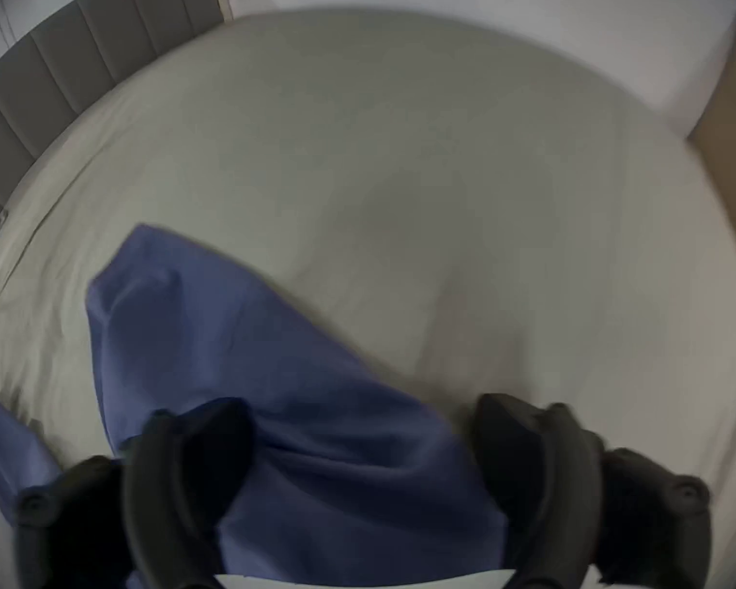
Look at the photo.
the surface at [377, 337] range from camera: 10.4 centimetres
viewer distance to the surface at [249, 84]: 19.4 centimetres
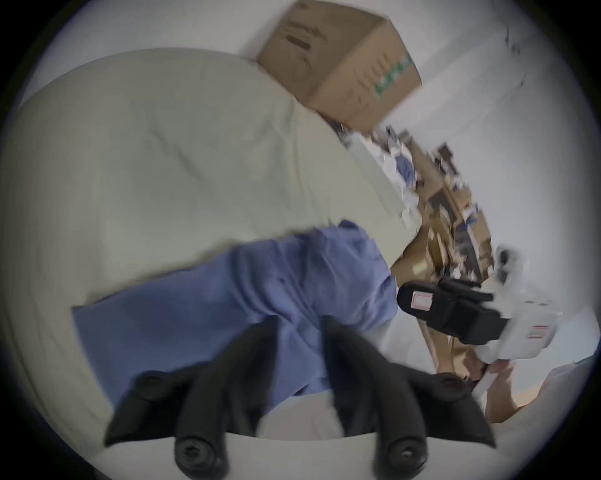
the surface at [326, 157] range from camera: 41.3 centimetres
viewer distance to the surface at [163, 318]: 10.8 centimetres
